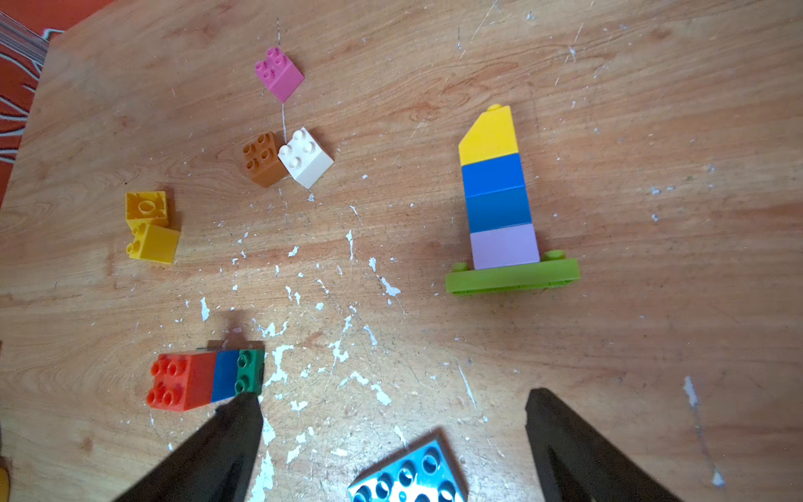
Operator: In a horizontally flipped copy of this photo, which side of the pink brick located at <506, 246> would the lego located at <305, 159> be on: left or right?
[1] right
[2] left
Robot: [1]
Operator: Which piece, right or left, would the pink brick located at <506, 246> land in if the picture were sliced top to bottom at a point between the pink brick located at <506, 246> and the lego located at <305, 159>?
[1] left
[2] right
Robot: [2]
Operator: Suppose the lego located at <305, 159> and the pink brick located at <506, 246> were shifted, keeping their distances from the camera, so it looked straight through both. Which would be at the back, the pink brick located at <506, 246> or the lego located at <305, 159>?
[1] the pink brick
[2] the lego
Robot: [2]
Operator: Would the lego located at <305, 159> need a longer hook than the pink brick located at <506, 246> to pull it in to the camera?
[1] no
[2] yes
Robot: [2]
